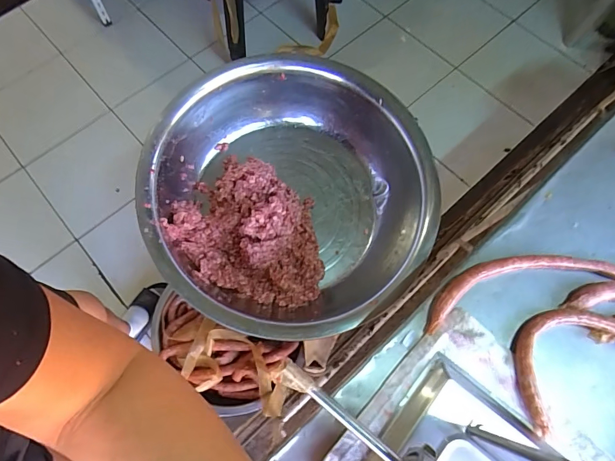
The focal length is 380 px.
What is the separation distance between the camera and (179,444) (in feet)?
0.808

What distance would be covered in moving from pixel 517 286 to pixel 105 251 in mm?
1206

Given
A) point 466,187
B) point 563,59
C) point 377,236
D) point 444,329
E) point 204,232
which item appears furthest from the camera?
point 563,59

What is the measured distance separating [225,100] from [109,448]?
75.6 cm

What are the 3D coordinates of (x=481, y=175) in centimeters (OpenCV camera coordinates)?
(62.6, -20.1, 143.1)

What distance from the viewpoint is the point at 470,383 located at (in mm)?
563

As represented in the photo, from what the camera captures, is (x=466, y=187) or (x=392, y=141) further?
(x=466, y=187)

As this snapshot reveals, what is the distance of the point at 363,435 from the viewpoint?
461 mm

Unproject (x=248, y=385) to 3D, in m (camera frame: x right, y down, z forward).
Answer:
(-0.163, 0.426, 1.035)

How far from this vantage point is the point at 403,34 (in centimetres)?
161.3

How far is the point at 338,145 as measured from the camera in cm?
94.7

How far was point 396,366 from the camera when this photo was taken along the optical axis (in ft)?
1.867

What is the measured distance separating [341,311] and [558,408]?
347 mm

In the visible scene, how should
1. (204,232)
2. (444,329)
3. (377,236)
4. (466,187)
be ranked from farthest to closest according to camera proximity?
(466,187) > (377,236) > (204,232) > (444,329)

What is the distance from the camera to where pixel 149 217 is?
2.324 feet

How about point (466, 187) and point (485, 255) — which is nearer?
point (485, 255)

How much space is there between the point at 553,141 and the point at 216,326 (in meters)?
1.389

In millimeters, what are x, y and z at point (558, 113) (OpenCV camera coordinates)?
(957, -451, 1541)

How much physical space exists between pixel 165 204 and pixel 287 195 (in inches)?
10.46

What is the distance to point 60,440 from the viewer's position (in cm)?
25.1

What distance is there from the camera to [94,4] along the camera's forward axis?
4.993 ft

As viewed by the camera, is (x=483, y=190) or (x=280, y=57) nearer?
(x=280, y=57)

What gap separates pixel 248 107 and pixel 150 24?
1.095 meters
